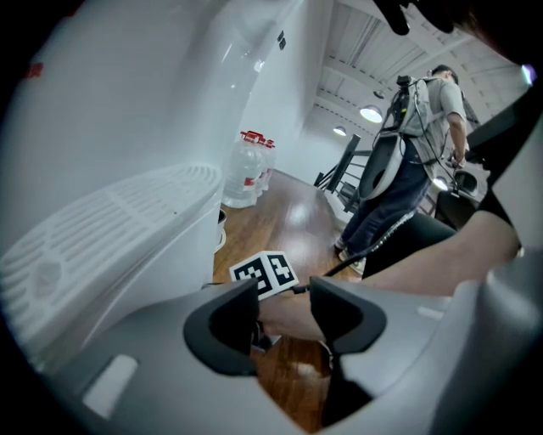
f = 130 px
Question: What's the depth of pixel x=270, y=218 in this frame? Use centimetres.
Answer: 94.9 cm

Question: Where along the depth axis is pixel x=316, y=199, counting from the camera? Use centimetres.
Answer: 187.8 cm

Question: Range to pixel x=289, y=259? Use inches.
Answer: 26.3 in

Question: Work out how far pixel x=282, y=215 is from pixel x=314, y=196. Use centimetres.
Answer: 108.5 cm

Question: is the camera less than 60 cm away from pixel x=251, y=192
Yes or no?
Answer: No

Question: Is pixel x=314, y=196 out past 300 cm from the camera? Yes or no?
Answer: No

